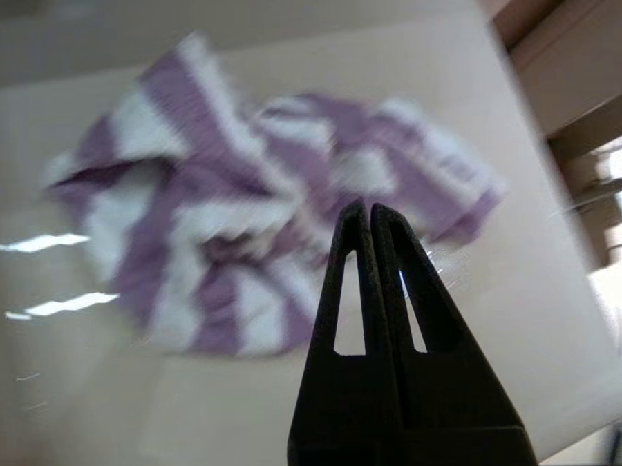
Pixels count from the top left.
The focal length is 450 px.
(1) Determine the additional camera distance of pixel <309, 262> over pixel <213, 199>. [cm] Reply in plain English.
Solution: From the camera, pixel <309, 262> is more distant than pixel <213, 199> by 4.1 centimetres.
(2) I'm trying to tell which is farther from the camera, pixel <403, 178> or pixel <258, 143>. Reply in plain English.
Solution: As for pixel <403, 178> and pixel <258, 143>, the farther away is pixel <403, 178>.
(3) From this vantage point, how far off is pixel <294, 294> in cm? Reply in plain English.
Solution: From the lens, pixel <294, 294> is about 25.1 centimetres away.
(4) Give the 3D distance separating pixel <112, 209> and pixel <403, 178>. [cm] Reply in plain English.
Solution: Pixel <403, 178> lies at a distance from pixel <112, 209> of about 16.8 centimetres.
(5) How far back from the lens is pixel <112, 209> in cm? Reply in plain English.
Solution: The scene depth at pixel <112, 209> is 23.9 centimetres.
(6) Report the point-to-point distance between pixel <213, 199> and pixel <309, 262>. [cm] Reply in plain English.
Solution: In the real scene, pixel <213, 199> and pixel <309, 262> are separated by 7.0 centimetres, point to point.
(7) how far away is pixel <281, 131> from the camera in this shot
[cm] Reply in plain English.
Solution: Pixel <281, 131> lies at roughly 23.7 centimetres from the camera.
(8) What distance is there between pixel <294, 294> and pixel <258, 143> in cm? Reply in plain English.
Solution: The 3D distance between pixel <294, 294> and pixel <258, 143> comes to 8.6 centimetres.
